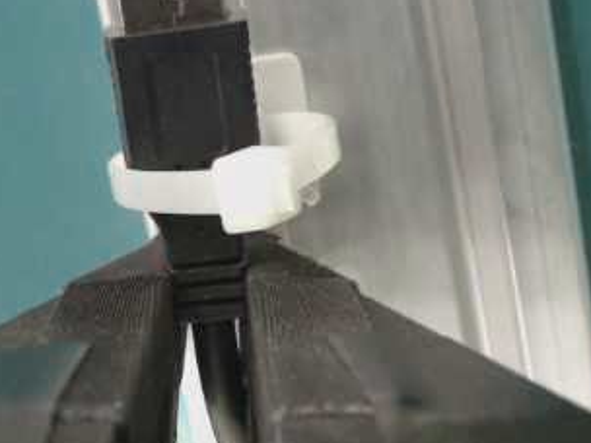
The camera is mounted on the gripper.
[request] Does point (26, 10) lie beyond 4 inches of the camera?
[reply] Yes.
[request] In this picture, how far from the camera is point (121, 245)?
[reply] 7.8 inches.
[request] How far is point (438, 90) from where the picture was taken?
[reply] 7.0 inches.
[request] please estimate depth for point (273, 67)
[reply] 6.7 inches.
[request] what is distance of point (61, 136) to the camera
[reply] 7.7 inches.
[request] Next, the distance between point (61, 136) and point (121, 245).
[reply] 0.8 inches.
